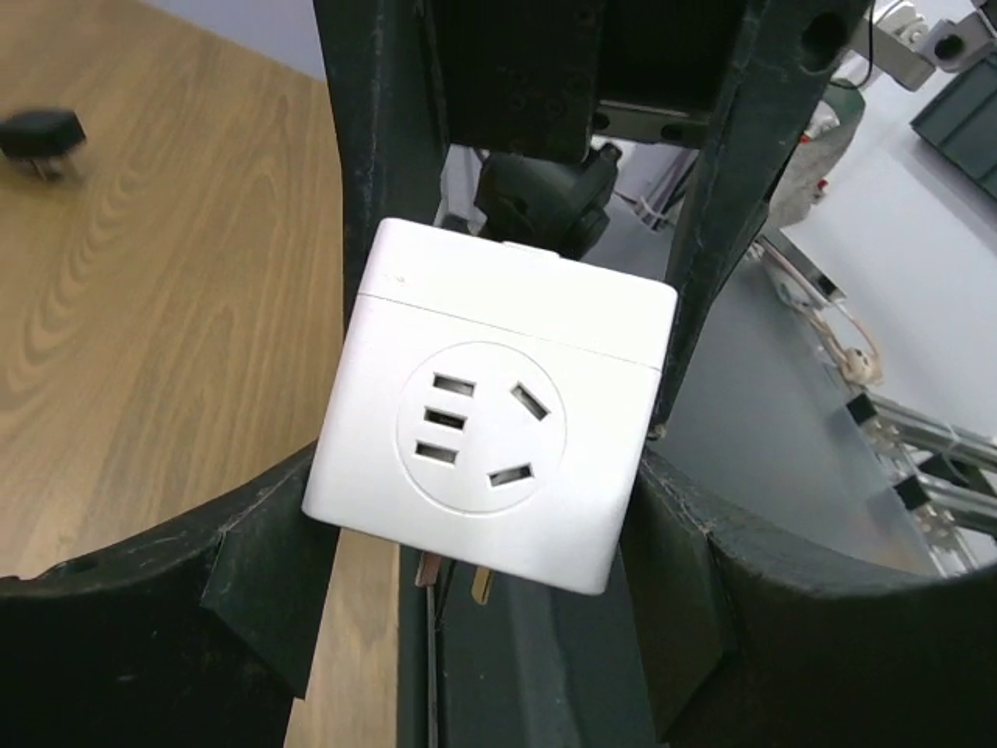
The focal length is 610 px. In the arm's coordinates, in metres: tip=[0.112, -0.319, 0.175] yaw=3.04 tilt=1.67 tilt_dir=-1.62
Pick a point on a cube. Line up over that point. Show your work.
Cube: pixel (499, 405)
Going straight down, the gripper lands at: (479, 449)
Offset right in the picture ≈ -0.011 m (measured in the arm's xy plane; from this camera angle, the point appears right of the landing spot)
Offset up in the picture ≈ -0.020 m (measured in the arm's xy plane; from this camera angle, the point appears above the landing spot)
Picture right, in the arm's axes = (cos(yaw), sin(yaw)) = (cos(3.04), sin(3.04)) = (-0.995, 0.101)
Picture up, in the arm's axes = (-sin(yaw), cos(yaw)) = (-0.101, -0.995)
Move = offset right * picture right + offset up * picture up = -0.011 * (-0.995, 0.101) + (-0.020) * (-0.101, -0.995) = (0.013, 0.019) m
Target = tip + move = (0.112, -0.319) + (0.013, 0.019) = (0.125, -0.300) m
Distance to move = sqrt(0.013^2 + 0.019^2) = 0.023 m
Lined up before the move (within 0.02 m)? 0.023 >= 0.02, so no
